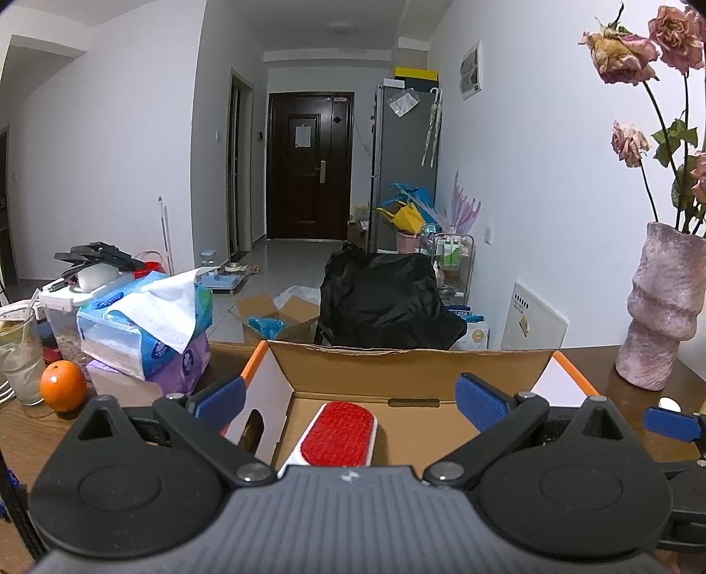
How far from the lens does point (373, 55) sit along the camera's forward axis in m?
3.486

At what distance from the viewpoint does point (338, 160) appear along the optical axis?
425.9 cm

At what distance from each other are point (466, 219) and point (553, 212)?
96.5cm

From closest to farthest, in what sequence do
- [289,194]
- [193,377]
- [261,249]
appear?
[193,377]
[261,249]
[289,194]

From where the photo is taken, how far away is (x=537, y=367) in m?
0.332

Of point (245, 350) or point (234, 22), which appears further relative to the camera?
point (234, 22)

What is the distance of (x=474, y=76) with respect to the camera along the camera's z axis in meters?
1.608

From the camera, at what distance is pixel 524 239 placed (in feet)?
4.140

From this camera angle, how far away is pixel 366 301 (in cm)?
140.5

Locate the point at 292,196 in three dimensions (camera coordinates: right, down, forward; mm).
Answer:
(-830, -1370, 4415)

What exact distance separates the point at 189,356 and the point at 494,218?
1612 millimetres

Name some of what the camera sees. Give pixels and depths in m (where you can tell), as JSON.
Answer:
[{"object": "glass", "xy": [18, 358]}, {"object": "pinkish vase", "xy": [662, 309]}, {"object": "wooden table", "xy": [27, 437]}, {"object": "red lint brush", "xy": [338, 433], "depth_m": 0.239}, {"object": "open cardboard box", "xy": [411, 364], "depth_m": 0.334}]

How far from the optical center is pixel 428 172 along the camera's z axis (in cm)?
269.3

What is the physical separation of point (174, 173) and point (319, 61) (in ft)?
9.061

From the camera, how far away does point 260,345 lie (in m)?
0.315

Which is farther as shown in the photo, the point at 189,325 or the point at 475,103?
the point at 475,103

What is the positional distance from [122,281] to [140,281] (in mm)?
43

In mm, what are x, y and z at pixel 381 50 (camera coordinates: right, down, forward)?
(387, -3196, 3452)
